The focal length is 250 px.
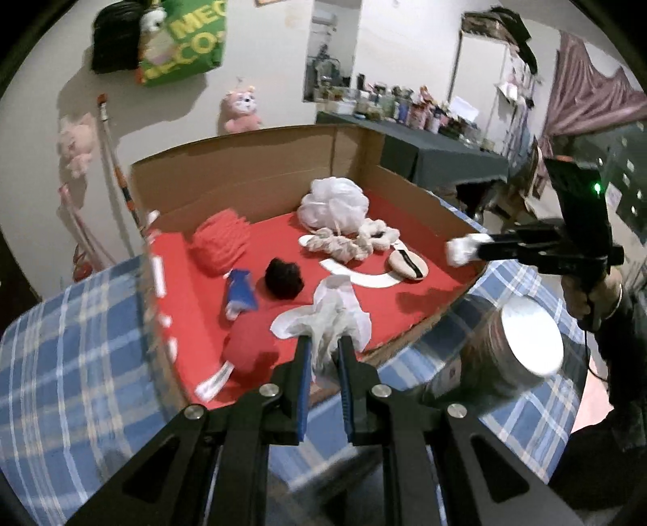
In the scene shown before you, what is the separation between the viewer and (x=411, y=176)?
81.6 cm

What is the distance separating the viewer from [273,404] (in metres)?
0.075

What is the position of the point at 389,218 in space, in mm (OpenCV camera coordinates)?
(105, -100, 381)

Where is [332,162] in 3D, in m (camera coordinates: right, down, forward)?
(0.013, -0.186, 0.357)

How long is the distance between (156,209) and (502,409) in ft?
1.492

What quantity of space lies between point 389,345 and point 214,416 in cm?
16.3

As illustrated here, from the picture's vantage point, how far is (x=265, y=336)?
19.8 cm

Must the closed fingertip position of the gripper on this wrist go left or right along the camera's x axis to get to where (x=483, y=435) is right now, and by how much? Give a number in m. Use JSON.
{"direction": "right", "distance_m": 0.048}

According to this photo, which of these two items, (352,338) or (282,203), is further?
(282,203)

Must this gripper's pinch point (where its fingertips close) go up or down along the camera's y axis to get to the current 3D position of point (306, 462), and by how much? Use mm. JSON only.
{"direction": "down", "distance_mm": 103}

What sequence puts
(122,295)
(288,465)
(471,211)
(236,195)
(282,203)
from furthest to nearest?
(471,211)
(282,203)
(236,195)
(122,295)
(288,465)

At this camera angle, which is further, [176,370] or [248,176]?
[248,176]

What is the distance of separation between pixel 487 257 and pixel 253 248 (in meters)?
0.276

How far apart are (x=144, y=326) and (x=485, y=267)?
0.405 m

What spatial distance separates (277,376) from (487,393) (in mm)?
127

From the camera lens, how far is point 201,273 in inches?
10.57

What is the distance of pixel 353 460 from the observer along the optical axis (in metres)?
0.156

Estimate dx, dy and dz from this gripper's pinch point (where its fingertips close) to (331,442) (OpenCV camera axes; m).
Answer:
(0.006, 0.092, 0.035)

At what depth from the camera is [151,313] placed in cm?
15.2

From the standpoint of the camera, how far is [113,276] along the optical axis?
0.252 metres

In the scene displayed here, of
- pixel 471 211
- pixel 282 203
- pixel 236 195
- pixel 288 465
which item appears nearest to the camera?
pixel 288 465

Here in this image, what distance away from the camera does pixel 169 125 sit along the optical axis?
758 mm

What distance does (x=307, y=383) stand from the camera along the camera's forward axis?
91 millimetres

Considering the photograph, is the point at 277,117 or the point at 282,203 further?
the point at 277,117

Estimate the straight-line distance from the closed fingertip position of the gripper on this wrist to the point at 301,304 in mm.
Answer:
129

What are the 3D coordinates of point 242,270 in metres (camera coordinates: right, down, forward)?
(-0.090, -0.011, 0.263)

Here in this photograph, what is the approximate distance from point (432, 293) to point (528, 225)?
15.1cm
